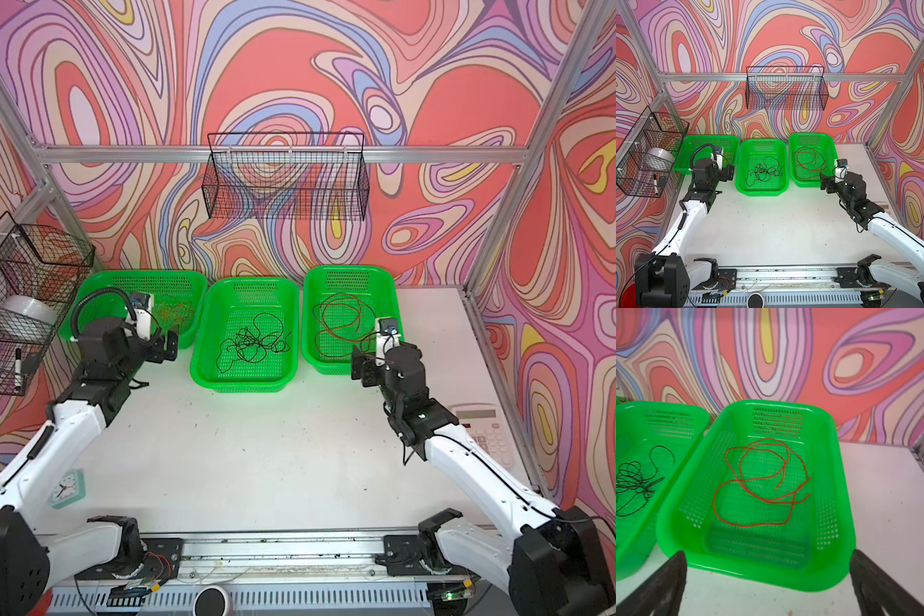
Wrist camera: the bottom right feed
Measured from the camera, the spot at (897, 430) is 49.9 cm away.
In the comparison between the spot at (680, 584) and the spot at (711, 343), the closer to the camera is the spot at (680, 584).
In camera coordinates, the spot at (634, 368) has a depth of 47.7 cm.
